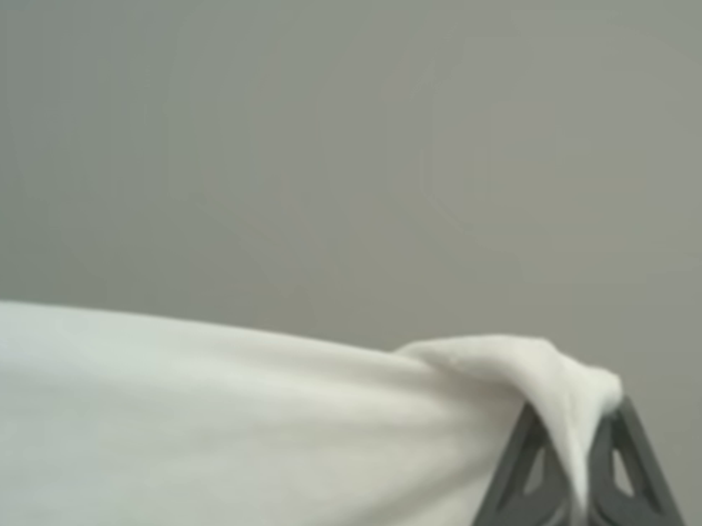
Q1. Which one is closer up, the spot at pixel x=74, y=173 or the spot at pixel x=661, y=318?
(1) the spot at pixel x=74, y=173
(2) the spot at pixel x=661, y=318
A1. (2)

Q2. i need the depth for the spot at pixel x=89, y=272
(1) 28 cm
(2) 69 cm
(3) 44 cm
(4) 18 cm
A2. (2)

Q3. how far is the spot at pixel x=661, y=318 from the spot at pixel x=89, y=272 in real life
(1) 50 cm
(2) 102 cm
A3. (1)

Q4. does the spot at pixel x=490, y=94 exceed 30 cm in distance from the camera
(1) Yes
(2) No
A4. (1)

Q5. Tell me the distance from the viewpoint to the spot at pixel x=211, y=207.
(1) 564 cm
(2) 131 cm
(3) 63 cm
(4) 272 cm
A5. (3)

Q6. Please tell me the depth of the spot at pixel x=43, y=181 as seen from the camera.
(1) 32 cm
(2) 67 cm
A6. (2)

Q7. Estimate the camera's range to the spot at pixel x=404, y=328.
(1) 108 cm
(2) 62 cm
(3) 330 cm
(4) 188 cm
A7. (2)

